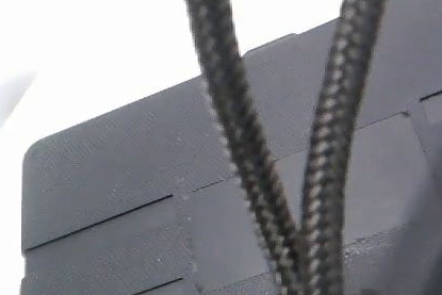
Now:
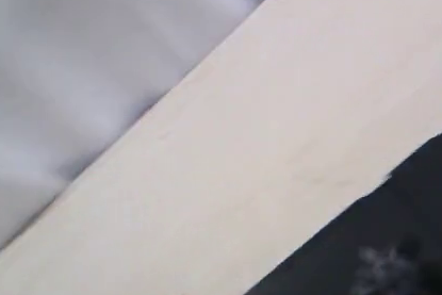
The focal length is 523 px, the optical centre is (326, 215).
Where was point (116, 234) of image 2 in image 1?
out of view
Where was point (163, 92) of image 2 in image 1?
out of view
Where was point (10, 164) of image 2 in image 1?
out of view
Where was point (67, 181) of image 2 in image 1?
out of view
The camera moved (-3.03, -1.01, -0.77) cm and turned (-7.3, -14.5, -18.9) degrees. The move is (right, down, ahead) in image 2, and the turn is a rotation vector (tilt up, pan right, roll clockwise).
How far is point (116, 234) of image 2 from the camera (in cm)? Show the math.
Match in image 1: out of view, so can't triangulate
Depth: about 39.8 cm
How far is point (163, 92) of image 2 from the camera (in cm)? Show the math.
Match in image 1: out of view, so can't triangulate
Depth: about 41.6 cm
